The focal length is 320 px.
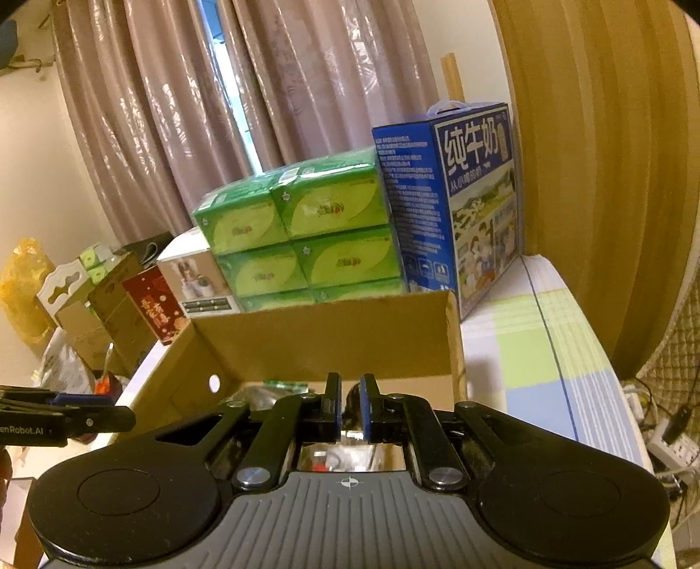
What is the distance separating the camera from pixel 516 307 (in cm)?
43.7

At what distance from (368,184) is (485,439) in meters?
0.333

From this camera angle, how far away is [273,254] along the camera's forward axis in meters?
0.439

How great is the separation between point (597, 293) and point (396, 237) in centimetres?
48.9

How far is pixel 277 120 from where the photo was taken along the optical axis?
1138mm

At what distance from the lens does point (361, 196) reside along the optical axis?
367 millimetres

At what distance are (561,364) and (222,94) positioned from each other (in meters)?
1.401

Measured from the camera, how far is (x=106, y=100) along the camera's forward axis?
3.540 feet

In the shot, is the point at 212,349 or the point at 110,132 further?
the point at 110,132

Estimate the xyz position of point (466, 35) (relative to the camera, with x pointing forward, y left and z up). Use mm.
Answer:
(453, -232, 525)

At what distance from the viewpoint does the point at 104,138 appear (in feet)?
4.017

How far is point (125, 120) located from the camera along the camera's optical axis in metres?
1.129

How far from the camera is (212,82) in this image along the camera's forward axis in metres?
1.043

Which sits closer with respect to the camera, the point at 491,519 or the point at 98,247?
the point at 491,519

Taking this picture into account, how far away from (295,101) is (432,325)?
1.188 meters

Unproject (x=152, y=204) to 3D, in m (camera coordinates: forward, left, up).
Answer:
(1.431, 1.023, 0.510)

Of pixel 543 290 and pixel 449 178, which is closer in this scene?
pixel 449 178
